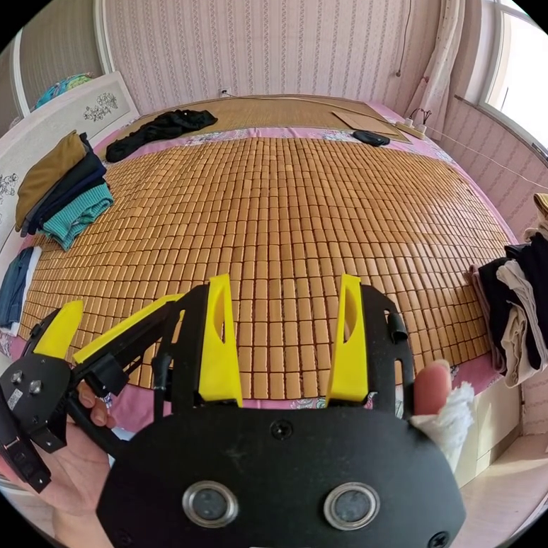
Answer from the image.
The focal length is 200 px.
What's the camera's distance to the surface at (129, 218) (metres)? 0.461 m
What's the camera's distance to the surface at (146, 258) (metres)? 0.386 m
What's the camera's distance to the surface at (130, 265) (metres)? 0.378 m
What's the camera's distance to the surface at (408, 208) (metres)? 0.458 m
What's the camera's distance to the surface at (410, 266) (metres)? 0.357 m
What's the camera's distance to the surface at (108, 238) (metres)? 0.427 m
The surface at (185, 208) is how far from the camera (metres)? 0.468 m
